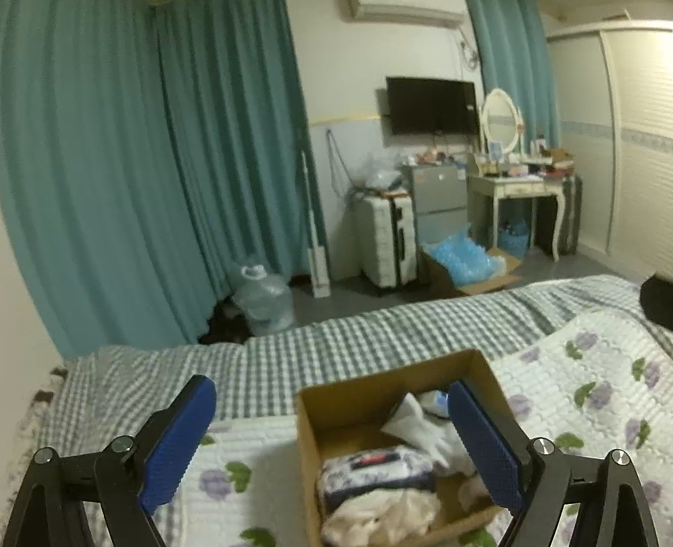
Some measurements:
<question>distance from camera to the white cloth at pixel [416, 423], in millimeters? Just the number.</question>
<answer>315</answer>
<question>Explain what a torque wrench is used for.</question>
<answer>A torque wrench is used to tighten a bolt or nut to a specific torque.</answer>
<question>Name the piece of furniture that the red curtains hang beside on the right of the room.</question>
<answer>The curtains are teal, not red; a dressing table.</answer>
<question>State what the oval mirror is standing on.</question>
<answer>The white dressing table.</answer>
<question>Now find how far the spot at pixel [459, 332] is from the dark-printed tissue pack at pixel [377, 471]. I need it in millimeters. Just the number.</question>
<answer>328</answer>
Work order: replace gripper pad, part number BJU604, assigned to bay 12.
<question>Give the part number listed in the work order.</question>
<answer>The part number listed is BJU604.</answer>
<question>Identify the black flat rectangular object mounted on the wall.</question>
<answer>A television.</answer>
